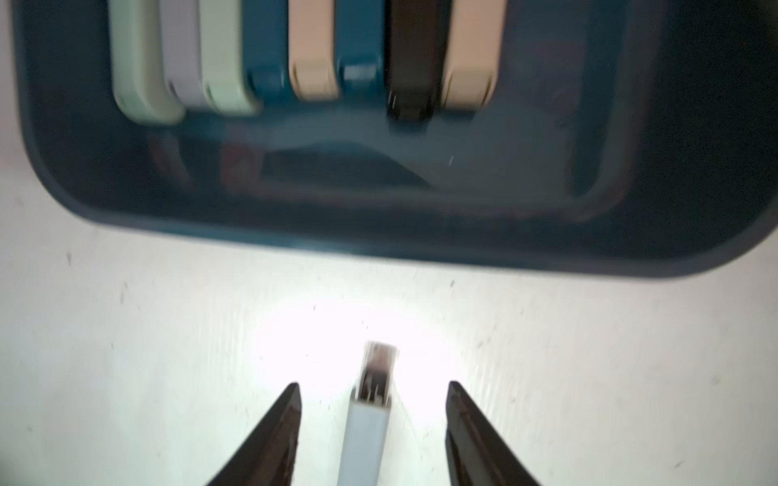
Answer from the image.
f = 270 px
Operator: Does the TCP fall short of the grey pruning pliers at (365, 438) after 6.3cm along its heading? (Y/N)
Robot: N
